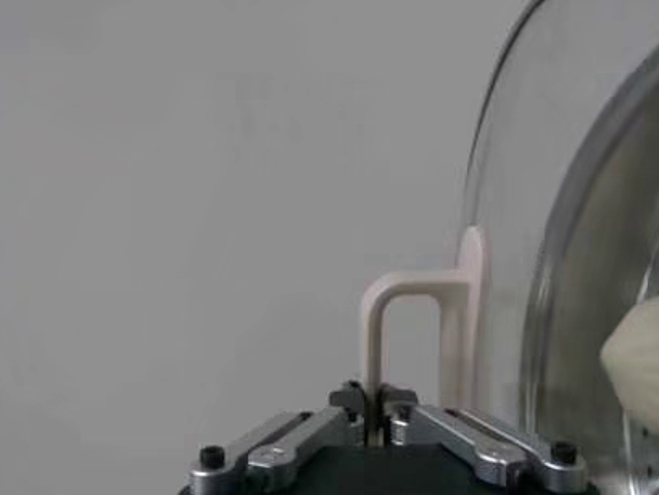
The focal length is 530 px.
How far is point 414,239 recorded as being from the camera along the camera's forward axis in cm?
50.5

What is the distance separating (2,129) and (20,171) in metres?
0.042

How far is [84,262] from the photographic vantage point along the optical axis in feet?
1.680

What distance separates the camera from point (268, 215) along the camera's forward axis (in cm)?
50.5

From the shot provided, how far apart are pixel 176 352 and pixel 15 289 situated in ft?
0.550

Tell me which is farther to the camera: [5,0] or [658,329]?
[5,0]

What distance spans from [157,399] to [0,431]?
163 millimetres

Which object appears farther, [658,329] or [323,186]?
[323,186]

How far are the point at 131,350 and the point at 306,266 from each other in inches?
7.48

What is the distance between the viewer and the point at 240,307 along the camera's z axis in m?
0.510

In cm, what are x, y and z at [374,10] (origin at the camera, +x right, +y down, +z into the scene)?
(4.2, -21.9, 49.9)

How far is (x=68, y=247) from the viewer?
20.17 inches

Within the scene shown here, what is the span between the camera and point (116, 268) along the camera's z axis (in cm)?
51.1

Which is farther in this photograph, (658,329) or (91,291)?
(91,291)

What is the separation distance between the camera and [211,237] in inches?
19.94

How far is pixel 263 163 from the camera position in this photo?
1.651 ft

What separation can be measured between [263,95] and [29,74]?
8.66 inches

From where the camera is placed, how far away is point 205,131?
50.3 centimetres

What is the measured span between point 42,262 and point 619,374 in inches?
19.54

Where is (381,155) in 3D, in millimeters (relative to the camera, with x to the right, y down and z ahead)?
(49, -86, 502)

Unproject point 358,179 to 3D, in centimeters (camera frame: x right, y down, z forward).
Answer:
(2.8, -6.3, 50.3)
